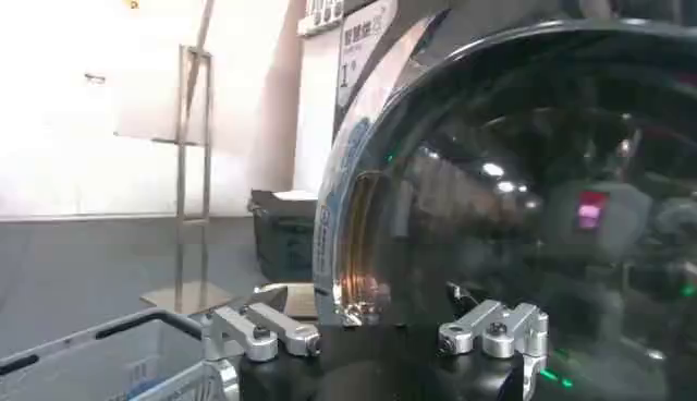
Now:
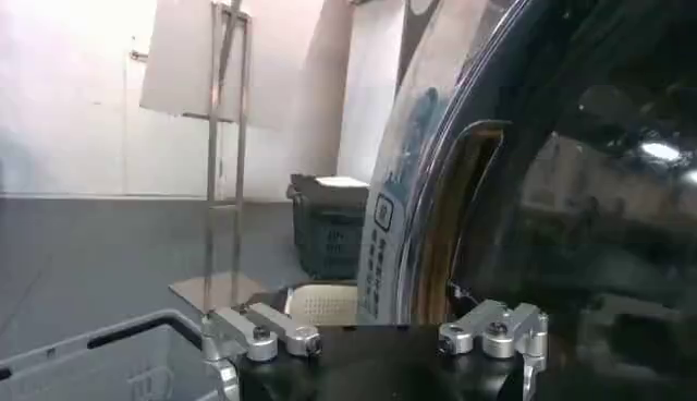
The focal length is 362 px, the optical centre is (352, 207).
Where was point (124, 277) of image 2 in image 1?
[96, 292]
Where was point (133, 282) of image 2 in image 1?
[106, 296]
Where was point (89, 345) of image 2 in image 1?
[98, 336]
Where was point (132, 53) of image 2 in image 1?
[85, 75]
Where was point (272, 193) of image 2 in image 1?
[234, 208]
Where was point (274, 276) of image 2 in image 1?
[240, 283]
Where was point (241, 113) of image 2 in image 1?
[206, 138]
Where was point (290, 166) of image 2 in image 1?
[250, 182]
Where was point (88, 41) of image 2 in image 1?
[39, 64]
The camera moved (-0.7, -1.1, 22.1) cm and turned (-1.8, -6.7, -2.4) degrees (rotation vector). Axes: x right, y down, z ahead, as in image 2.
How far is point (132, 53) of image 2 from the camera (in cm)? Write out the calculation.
Match in image 1: (85, 75)
Lens distortion: small
Without the rotation = (85, 75) rotated by (1.8, 6.7, 2.4) degrees = (148, 63)
Shift in x = 148 - 132 = 16 px
Pixels from centre = 148 - 352 = -204 px
Depth = (focal length * move right - pixels from centre * move ahead) / shift = (362 * (-0.7) - (-204) * 22.1) / 16 = (-253.4 - (-4508.4)) / 16 = 4255 / 16 = 265.9 cm
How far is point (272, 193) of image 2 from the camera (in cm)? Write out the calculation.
Match in image 1: (234, 208)
Lens distortion: small
Without the rotation = (234, 208) rotated by (1.8, 6.7, 2.4) degrees = (280, 193)
Shift in x = 280 - 272 = 8 px, too small to triangulate
Depth by eye: about 318.5 cm
